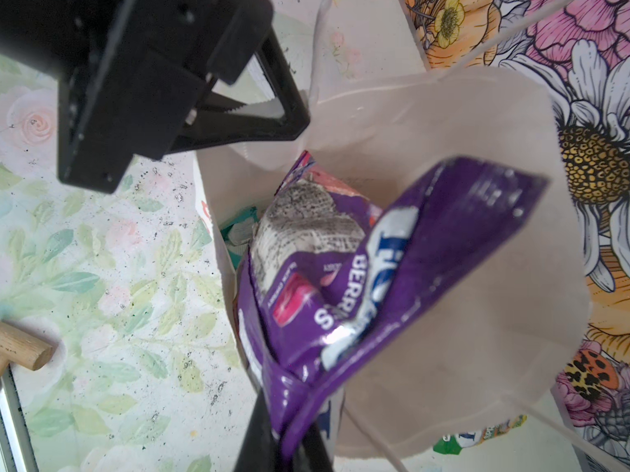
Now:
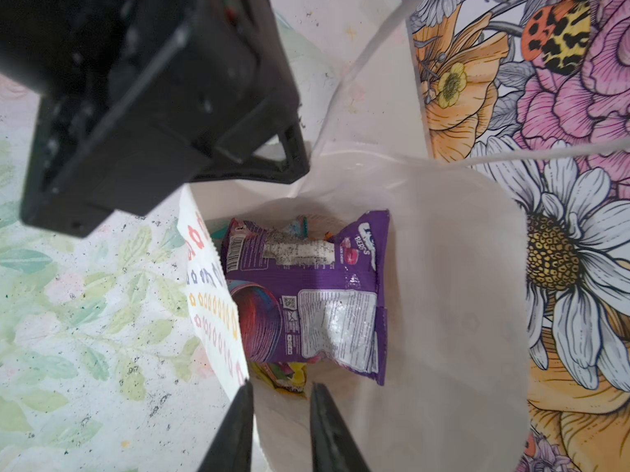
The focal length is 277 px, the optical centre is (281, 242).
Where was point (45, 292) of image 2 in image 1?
[99, 307]
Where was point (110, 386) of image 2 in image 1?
[170, 382]
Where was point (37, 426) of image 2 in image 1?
[115, 427]
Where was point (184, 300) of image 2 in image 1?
[221, 292]
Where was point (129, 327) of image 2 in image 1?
[177, 325]
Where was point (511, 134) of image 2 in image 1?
[524, 51]
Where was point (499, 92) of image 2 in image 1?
[501, 12]
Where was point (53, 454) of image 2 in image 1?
[133, 450]
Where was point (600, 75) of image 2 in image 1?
out of view
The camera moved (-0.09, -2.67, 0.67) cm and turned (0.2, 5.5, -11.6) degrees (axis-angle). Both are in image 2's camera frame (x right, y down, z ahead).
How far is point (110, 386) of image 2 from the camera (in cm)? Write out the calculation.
In image 1: (170, 382)
Lens distortion: small, but non-square pixels can throw off triangulation
Depth by eye ≈ 33.0 cm
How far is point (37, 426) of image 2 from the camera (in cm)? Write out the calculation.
In image 1: (115, 427)
Lens distortion: small, but non-square pixels can throw off triangulation
Depth by eye ≈ 30.7 cm
